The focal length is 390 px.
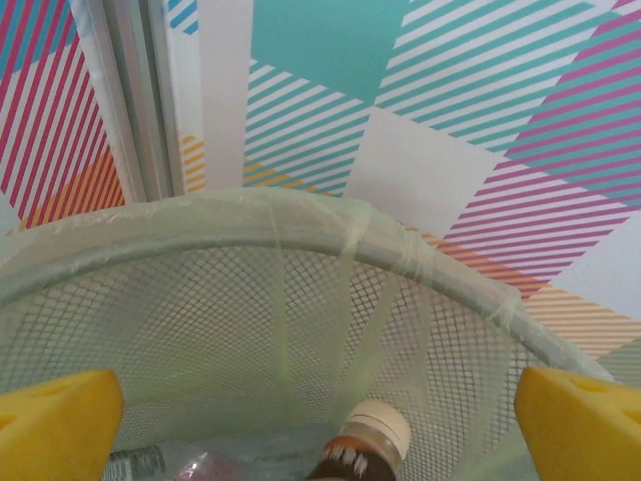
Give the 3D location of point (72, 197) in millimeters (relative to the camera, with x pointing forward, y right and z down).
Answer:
(294, -183, -33)

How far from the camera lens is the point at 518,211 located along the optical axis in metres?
0.270

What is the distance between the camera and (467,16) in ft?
0.651

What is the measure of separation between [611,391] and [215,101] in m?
0.291

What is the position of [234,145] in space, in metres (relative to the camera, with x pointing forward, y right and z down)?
(0.322, -0.065, -0.079)

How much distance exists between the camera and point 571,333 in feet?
1.097

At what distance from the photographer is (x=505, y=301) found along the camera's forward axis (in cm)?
13.6

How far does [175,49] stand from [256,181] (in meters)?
0.118

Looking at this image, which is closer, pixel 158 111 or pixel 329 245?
pixel 329 245

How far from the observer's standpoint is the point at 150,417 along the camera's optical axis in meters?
0.212

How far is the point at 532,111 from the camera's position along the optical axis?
22.0 cm

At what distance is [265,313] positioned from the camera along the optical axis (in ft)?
0.544

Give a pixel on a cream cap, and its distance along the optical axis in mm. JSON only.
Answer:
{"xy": [384, 420], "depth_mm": 191}

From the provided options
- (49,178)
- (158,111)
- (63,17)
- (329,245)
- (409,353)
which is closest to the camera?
(329,245)

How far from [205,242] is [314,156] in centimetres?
18.5

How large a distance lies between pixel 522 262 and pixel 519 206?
0.055 metres

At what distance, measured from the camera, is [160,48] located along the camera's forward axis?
0.269 meters

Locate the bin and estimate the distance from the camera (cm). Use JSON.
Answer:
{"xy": [300, 225], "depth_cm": 13.4}

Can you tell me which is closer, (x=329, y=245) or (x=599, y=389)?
(x=599, y=389)
